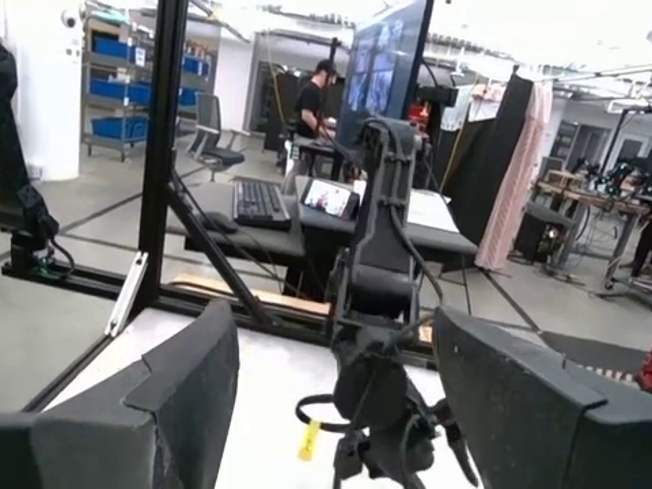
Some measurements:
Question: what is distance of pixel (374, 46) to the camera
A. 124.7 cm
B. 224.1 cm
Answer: A

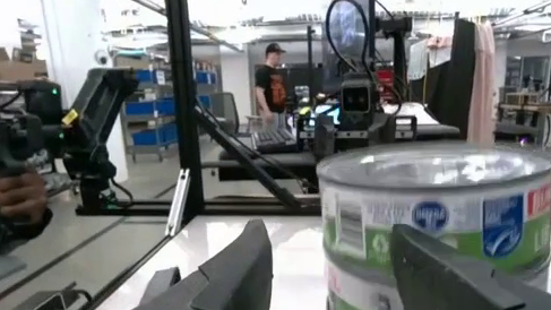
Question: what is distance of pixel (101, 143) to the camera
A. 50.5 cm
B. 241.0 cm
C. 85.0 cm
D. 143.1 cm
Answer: C

